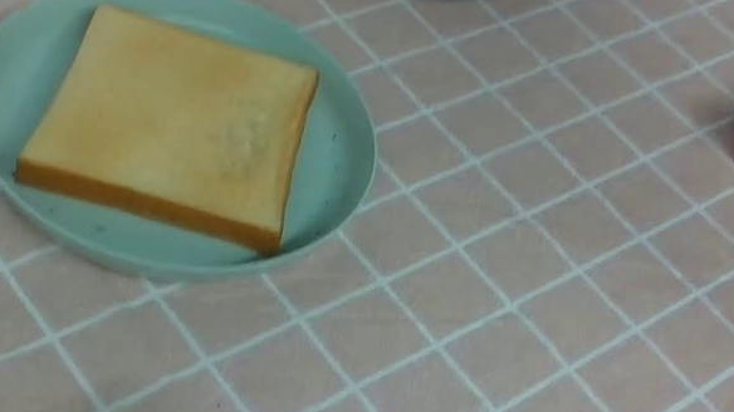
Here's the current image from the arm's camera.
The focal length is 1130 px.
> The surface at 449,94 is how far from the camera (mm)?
644 millimetres
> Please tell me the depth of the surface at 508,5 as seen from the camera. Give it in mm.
723 millimetres
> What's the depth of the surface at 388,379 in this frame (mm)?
493 millimetres
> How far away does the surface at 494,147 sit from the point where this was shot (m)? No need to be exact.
0.62 metres
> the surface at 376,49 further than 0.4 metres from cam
yes
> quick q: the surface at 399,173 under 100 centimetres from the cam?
yes
